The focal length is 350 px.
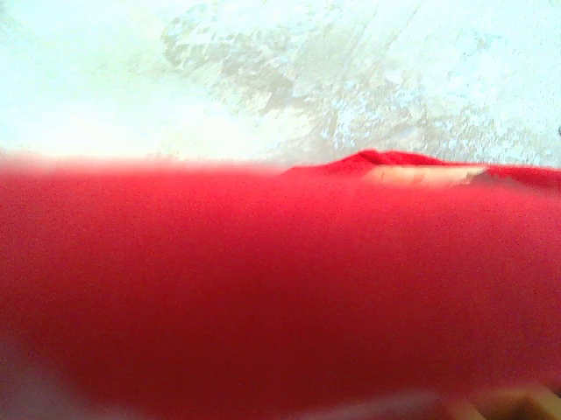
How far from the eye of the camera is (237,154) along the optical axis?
27.0 cm

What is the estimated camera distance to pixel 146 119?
31.8 cm

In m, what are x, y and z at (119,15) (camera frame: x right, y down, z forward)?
(-0.180, -0.218, 0.387)

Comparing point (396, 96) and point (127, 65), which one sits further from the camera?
point (127, 65)

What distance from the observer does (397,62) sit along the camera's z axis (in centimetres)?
24.7

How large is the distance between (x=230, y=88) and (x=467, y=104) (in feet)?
0.60

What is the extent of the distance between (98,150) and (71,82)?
113 mm

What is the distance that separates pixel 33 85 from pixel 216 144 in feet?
0.93

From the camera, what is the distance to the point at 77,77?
377 millimetres

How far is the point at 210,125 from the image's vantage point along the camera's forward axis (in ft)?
0.95

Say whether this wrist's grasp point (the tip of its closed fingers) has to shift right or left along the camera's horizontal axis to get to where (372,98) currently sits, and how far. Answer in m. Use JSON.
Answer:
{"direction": "right", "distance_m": 0.066}

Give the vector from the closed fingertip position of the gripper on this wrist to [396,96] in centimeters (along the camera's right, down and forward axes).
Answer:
(8.1, -11.1, 14.5)

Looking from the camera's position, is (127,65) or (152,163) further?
(127,65)

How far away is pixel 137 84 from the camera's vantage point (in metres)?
0.34

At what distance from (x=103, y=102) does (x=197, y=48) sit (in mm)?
112

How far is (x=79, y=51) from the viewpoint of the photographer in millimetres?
392

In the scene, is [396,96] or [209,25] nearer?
[396,96]

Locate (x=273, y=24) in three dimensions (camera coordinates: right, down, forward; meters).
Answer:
(-0.005, -0.161, 0.301)

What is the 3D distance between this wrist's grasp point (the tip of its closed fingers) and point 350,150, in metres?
0.17

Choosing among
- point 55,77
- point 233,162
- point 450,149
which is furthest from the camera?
point 55,77

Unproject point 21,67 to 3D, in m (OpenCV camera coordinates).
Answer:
(-0.319, -0.174, 0.424)

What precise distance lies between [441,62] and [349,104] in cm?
6.7

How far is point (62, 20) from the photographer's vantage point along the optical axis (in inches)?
16.80

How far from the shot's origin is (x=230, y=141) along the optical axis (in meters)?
0.28

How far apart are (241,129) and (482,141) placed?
0.558 feet

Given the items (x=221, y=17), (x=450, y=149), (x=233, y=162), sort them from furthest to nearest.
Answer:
(x=221, y=17)
(x=233, y=162)
(x=450, y=149)
